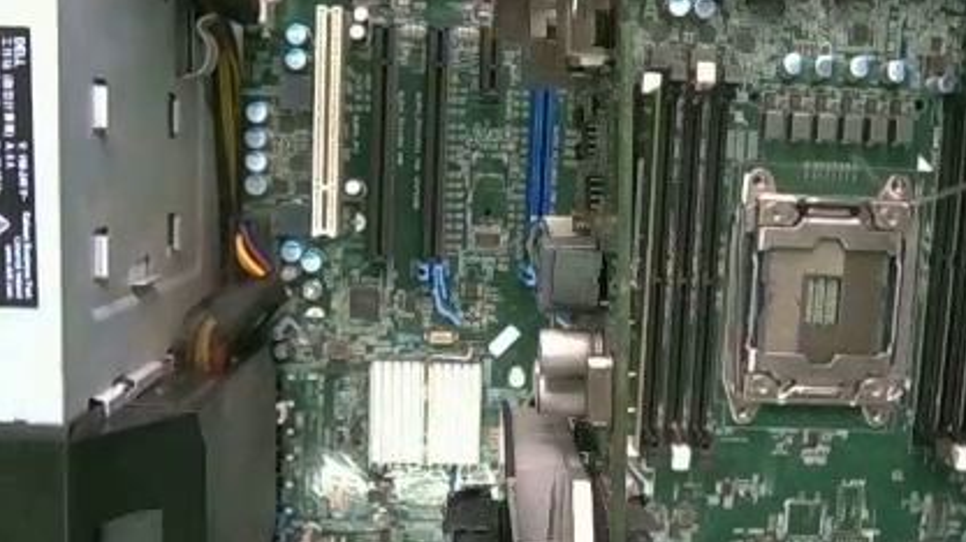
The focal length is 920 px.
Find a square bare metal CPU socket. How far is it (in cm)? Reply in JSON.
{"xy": [818, 302], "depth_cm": 36.4}
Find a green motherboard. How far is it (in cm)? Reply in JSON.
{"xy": [825, 63], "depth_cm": 35.2}
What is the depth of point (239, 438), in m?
0.290
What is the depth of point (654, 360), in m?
0.364
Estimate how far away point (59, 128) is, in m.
0.209
